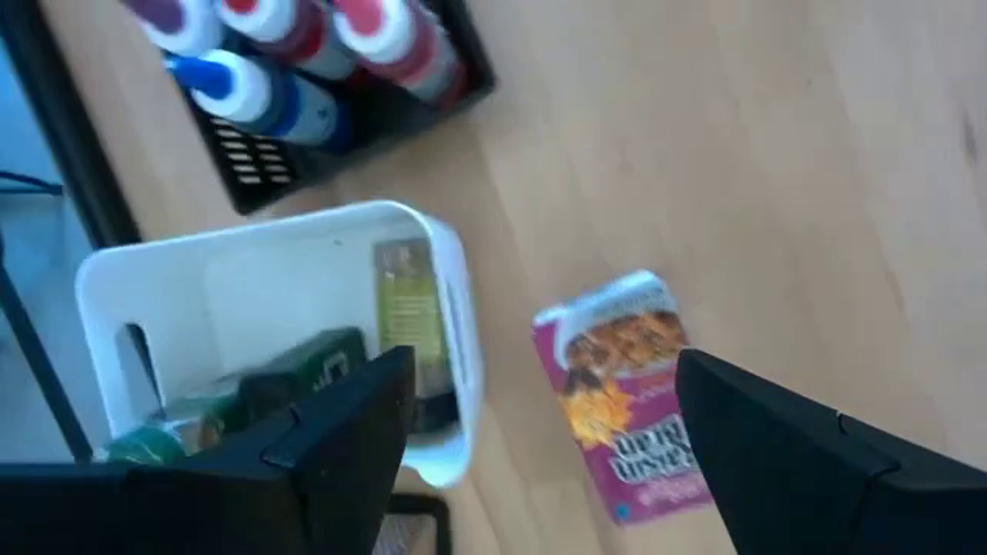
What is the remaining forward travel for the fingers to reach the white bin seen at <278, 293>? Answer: Approx. 207 mm.
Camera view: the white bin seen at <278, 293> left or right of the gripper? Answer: Left.
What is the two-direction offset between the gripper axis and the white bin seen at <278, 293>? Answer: Left: 155 mm and down: 63 mm.
